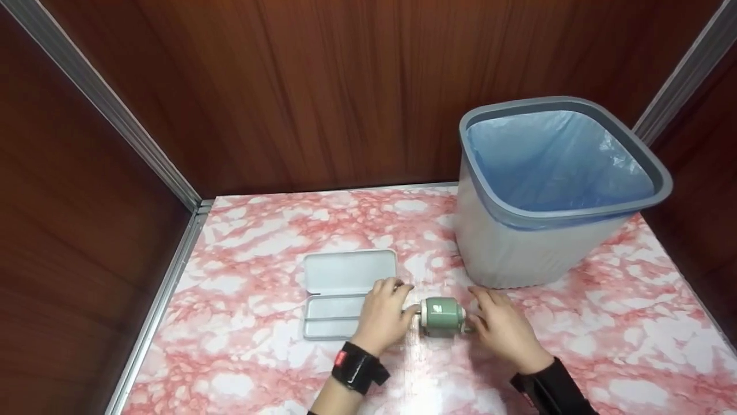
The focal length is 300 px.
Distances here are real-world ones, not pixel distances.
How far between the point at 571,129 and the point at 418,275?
0.405m

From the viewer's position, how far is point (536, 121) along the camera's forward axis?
538mm

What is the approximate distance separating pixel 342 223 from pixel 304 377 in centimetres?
36.0

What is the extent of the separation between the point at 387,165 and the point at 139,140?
24.07 inches

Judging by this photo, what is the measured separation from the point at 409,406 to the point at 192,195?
2.625 ft

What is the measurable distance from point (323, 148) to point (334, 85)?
0.176 metres

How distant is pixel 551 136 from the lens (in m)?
0.557

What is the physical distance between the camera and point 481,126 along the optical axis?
0.544 m

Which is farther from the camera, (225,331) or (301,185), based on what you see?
(301,185)

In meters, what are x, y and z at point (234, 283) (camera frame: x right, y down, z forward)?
(-0.302, 0.173, 0.716)

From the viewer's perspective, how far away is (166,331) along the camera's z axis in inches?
26.04

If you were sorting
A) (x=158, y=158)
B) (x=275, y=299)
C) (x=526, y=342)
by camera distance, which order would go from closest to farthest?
(x=526, y=342)
(x=275, y=299)
(x=158, y=158)

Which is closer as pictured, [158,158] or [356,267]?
[356,267]

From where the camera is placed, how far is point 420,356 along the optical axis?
22.73 inches

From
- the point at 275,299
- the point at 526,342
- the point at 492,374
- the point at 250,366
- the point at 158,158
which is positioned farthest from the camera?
the point at 158,158

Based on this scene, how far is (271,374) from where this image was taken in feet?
1.921

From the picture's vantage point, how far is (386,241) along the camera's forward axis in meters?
0.744

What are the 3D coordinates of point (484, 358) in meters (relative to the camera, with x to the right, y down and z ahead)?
(0.225, 0.274, 0.560)

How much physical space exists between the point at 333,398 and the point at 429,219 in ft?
1.531

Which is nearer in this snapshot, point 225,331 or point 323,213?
point 225,331

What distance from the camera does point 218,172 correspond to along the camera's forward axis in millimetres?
860

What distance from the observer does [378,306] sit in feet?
1.628

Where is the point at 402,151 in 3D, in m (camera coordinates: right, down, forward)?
(0.105, -0.152, 0.789)
